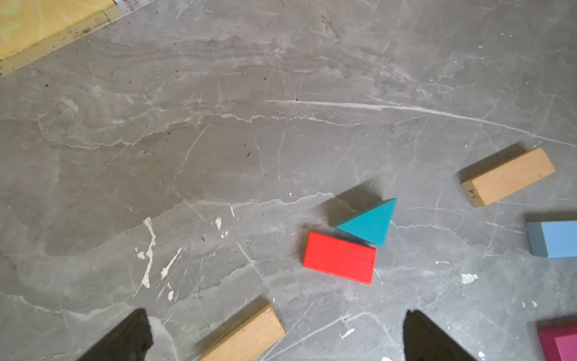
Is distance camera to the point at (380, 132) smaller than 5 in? no
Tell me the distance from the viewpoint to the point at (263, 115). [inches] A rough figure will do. Maybe 10 in.
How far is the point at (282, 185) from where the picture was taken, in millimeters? It's about 254 mm away.
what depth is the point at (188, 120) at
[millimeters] Estimated at 263 mm.
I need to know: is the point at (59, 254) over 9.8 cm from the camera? yes
